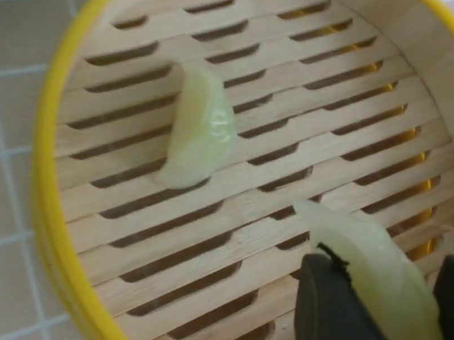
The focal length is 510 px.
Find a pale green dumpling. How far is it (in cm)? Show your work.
Position in the image: (203, 134)
Endpoints: (173, 125), (235, 139)
Span in the image = √((235 - 173)² + (139 - 125)²) = 64 px
Physical span ≈ 2.9 cm
Depth = focal length × physical span / span in the image = 510 × 2.9 / 64 = 23.1 cm
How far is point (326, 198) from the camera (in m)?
0.244
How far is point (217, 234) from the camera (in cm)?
22.4
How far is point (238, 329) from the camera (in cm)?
20.6
